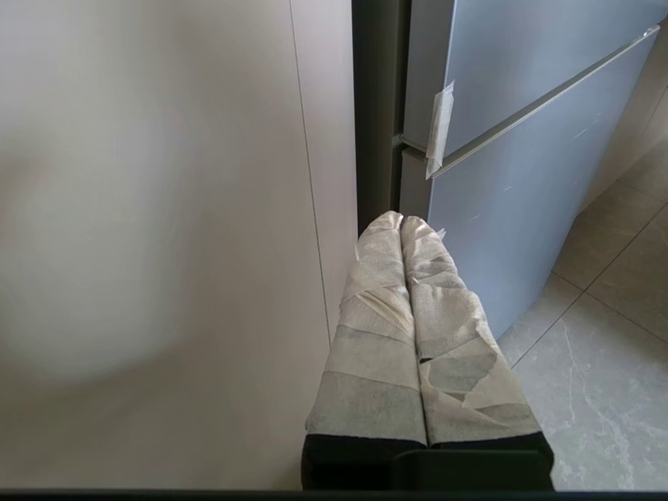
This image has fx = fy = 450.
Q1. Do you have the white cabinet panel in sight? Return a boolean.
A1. True

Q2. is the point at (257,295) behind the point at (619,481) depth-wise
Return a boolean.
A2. False

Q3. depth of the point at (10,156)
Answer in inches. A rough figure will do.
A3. ~12 inches.

